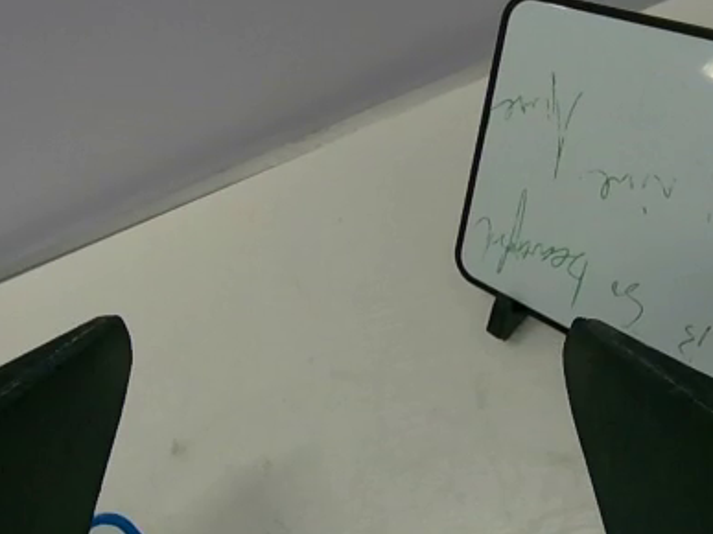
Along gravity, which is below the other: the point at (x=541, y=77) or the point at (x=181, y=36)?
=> point at (x=541, y=77)
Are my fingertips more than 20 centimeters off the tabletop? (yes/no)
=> yes
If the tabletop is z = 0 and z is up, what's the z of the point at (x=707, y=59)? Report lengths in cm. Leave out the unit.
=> 15.7
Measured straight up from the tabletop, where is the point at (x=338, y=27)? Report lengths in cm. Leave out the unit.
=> 9.5
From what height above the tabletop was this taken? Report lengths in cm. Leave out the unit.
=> 49.8
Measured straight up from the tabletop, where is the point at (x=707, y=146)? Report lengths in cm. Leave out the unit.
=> 12.6
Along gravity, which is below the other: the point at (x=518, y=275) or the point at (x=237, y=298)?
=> point at (x=237, y=298)
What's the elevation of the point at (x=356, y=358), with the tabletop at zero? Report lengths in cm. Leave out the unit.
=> 0.0
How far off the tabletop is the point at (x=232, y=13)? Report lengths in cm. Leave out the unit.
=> 16.0
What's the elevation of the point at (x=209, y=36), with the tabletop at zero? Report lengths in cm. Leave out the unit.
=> 14.9
